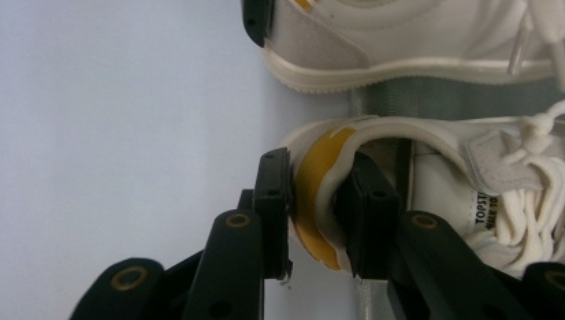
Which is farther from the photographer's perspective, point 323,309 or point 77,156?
point 323,309

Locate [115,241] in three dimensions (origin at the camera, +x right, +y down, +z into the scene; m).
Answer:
(-0.085, 0.042, 0.151)

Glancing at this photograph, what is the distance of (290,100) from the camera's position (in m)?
0.171

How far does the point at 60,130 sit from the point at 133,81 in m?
0.043

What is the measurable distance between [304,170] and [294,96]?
0.284 feet

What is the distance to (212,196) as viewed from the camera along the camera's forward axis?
6.36 inches

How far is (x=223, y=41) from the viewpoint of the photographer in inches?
6.49

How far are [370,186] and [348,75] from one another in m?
0.063

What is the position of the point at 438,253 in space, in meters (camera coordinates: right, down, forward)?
(0.032, 0.019, 0.061)

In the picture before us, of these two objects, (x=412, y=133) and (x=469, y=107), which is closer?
(x=412, y=133)

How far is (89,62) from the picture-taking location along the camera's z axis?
0.496ft

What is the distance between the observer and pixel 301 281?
0.170 meters

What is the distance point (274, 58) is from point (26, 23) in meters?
0.128

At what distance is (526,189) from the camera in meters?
0.092

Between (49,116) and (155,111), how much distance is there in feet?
0.163

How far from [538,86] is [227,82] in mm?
195

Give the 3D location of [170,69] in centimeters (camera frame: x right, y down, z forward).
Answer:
(-6.0, -4.9, 15.9)

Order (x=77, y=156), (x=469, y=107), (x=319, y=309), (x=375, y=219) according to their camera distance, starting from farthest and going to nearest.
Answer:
1. (x=469, y=107)
2. (x=319, y=309)
3. (x=77, y=156)
4. (x=375, y=219)

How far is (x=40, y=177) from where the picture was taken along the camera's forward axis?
146mm

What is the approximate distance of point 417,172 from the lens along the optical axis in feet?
0.318

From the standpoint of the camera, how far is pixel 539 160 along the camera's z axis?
0.091 m

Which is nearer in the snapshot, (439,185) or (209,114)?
(439,185)

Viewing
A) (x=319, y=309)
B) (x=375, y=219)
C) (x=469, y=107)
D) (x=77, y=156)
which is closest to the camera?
(x=375, y=219)
